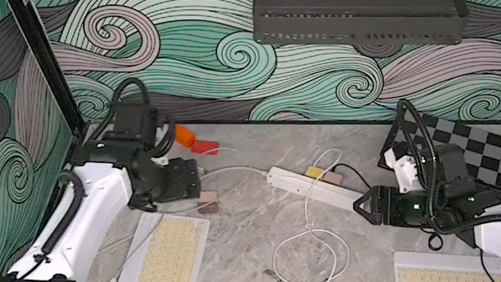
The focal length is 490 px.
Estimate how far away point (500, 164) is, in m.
1.108
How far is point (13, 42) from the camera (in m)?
1.012
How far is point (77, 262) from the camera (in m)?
0.496
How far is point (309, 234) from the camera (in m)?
1.026
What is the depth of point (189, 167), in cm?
82.4
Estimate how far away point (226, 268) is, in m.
0.984
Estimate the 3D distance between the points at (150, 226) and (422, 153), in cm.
58.7
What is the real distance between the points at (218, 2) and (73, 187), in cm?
60.1
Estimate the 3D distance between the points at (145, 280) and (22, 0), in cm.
61.8
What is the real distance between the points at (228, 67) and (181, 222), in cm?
38.5
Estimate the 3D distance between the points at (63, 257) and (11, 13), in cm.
73.8
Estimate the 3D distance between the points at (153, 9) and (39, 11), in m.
0.246
